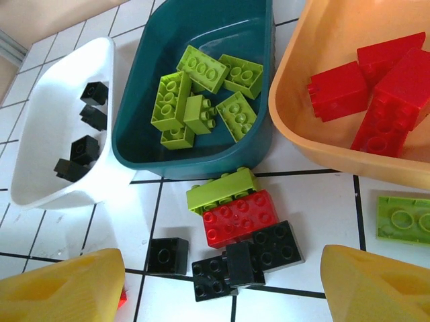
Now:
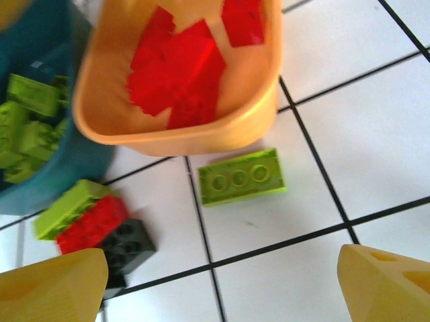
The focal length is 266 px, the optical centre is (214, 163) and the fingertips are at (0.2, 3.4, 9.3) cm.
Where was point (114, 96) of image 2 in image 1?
[295, 90]
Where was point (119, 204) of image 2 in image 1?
[272, 201]
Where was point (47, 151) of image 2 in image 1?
[203, 125]
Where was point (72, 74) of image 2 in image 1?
[268, 56]
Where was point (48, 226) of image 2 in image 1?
[201, 202]
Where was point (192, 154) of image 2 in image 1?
[364, 176]
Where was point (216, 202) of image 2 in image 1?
[393, 239]
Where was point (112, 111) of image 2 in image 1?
[292, 105]
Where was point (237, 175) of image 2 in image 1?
[426, 218]
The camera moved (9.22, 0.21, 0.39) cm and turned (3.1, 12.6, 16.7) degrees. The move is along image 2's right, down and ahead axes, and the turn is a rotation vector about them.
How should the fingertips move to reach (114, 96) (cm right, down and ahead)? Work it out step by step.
In image 1: (295, 90)
Lens distortion: small
Corrected for the turn = (295, 90) rotated by (-3.1, -12.6, -16.7) degrees = (213, 96)
Shift in x = 213 - 114 = 99 px
Pixels from centre = 213 - 214 = -1 px
Depth = (focal length × move right - pixels from centre × move ahead) / shift = (266 × 9.22 - (-1) × 0.39) / 99 = (2452.52 - (-0.39)) / 99 = 2452.91 / 99 = 24.8 cm
Right of the camera = (x - centre x) × depth / focal length = (114 - 214) × 24.8 / 266 = -9.3 cm
Down from the camera = (y - centre y) × depth / focal length = (96 - 163) × 24.8 / 266 = -6.2 cm
Offset = (right, down, depth) - fingertips = (-9.3, -6.2, 24.8) - (0.2, 3.4, 9.3) = (-9.5, -9.6, 15.5) cm
Between the fingers? no
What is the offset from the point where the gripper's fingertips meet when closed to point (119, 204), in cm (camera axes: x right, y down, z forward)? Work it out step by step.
In image 1: (272, 201)
Lens distortion: small
Corrected for the turn = (272, 201) rotated by (-3.1, -12.6, -16.7) degrees = (224, 205)
Shift in x = 224 - 119 = 105 px
Pixels from centre = 224 - 214 = 10 px
Depth = (focal length × move right - pixels from centre × move ahead) / shift = (266 × 9.22 - 10 × 0.39) / 105 = (2452.52 - 3.9) / 105 = 2448.62 / 105 = 23.3 cm
Right of the camera = (x - centre x) × depth / focal length = (119 - 214) × 23.3 / 266 = -8.3 cm
Down from the camera = (y - centre y) × depth / focal length = (204 - 163) × 23.3 / 266 = 3.6 cm
Offset = (right, down, depth) - fingertips = (-8.3, 3.6, 23.3) - (0.2, 3.4, 9.3) = (-8.5, 0.2, 14.0) cm
Between the fingers? no
